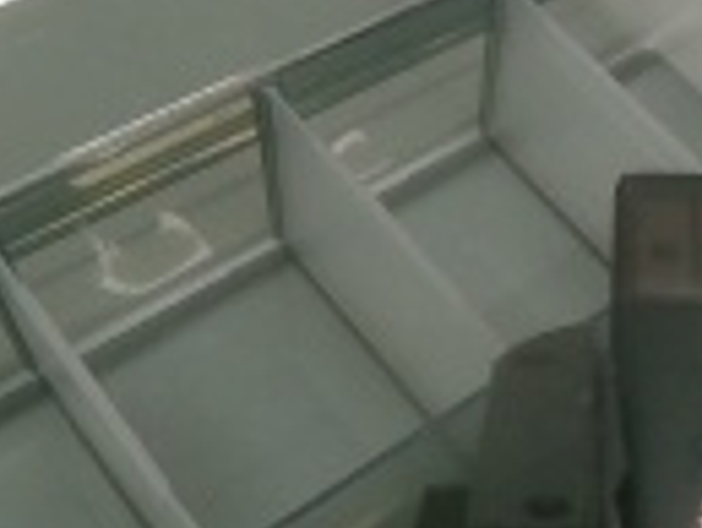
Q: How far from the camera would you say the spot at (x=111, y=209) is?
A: 18.9 centimetres
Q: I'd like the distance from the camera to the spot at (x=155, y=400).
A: 21.2 centimetres
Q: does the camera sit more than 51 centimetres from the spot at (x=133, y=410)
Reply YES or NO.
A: NO
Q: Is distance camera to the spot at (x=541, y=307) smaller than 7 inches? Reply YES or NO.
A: NO
